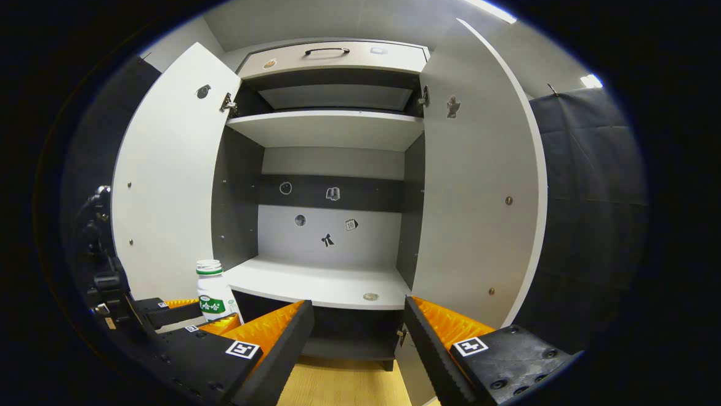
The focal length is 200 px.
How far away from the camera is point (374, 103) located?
600 millimetres

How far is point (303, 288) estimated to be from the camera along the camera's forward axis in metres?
0.406

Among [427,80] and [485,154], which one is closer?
[485,154]

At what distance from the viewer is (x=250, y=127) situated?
42.7cm

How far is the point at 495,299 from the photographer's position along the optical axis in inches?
5.28

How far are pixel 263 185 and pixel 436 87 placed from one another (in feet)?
1.966

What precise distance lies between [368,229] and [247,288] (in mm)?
408

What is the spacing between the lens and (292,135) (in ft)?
1.669

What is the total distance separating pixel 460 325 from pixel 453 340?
0.050 ft

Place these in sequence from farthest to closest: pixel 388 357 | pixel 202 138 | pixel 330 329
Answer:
pixel 330 329
pixel 388 357
pixel 202 138

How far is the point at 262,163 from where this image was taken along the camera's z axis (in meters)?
0.612

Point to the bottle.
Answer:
(213,291)

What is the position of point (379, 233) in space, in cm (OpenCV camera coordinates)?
(6.2, 11.2, 61.9)

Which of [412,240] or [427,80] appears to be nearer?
[427,80]

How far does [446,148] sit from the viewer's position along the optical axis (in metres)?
0.284

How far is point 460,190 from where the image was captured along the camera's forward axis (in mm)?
242

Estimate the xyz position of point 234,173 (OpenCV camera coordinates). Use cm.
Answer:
(-34.6, -9.8, 45.6)

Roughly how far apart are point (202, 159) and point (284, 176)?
31.6 cm
